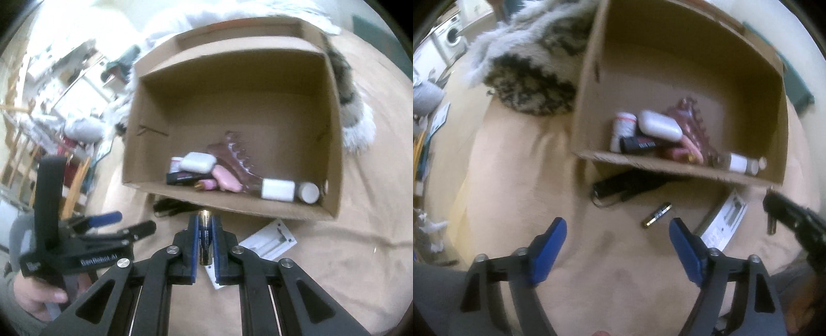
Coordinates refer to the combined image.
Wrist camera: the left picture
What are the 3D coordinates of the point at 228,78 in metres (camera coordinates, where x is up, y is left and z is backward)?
(0.154, -0.035, -0.207)

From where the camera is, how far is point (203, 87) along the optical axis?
0.796ft

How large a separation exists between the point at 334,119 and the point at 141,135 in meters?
0.27

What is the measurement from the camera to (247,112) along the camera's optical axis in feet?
0.78

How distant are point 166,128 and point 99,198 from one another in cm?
121.2

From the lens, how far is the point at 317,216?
0.12 m

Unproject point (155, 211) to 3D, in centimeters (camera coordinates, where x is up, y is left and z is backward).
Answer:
(-5.8, 9.1, -27.5)

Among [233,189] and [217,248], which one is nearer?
[217,248]

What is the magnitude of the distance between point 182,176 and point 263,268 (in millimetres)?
208

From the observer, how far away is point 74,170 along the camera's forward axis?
54.04 inches

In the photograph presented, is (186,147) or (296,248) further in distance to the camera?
(186,147)

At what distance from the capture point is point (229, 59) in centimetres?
15.8

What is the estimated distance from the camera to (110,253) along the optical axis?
0.364ft

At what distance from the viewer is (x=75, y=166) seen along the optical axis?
1.38 meters

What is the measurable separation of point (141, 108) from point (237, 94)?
0.17 metres

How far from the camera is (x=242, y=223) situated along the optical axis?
8.48 inches

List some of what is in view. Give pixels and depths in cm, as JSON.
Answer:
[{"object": "open cardboard box", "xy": [232, 202], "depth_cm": 17.9}]

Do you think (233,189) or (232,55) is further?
(233,189)
